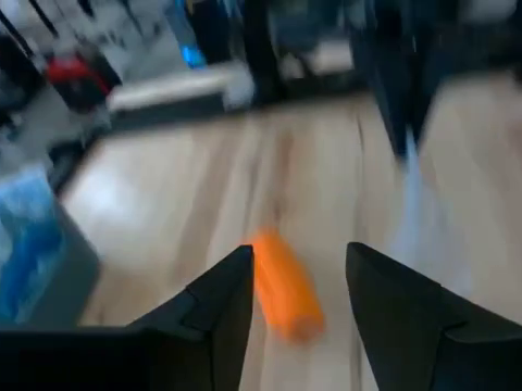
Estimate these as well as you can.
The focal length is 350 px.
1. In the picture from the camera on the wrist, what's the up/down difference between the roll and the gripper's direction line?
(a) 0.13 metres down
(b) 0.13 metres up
a
